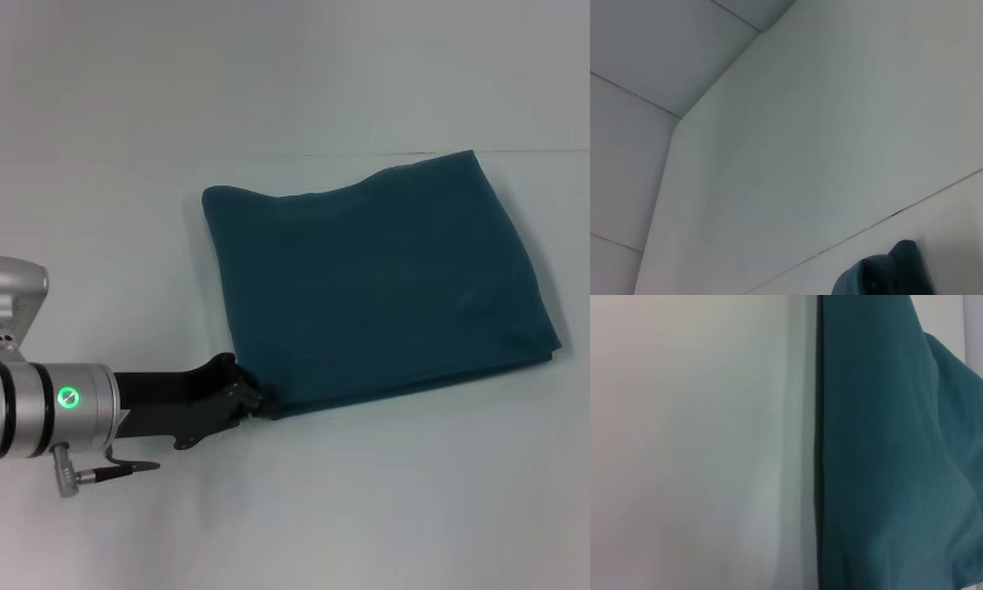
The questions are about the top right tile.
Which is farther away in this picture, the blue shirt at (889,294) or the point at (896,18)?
point at (896,18)
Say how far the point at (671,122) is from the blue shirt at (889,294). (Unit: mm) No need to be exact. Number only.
941
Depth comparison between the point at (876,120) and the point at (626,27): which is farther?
point at (626,27)
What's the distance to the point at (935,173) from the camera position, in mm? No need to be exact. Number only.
489
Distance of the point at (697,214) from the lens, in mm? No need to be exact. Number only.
931
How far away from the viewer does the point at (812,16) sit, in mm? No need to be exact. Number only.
884
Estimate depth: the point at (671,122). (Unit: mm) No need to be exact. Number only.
1270
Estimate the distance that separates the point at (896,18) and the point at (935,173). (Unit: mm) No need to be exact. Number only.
255
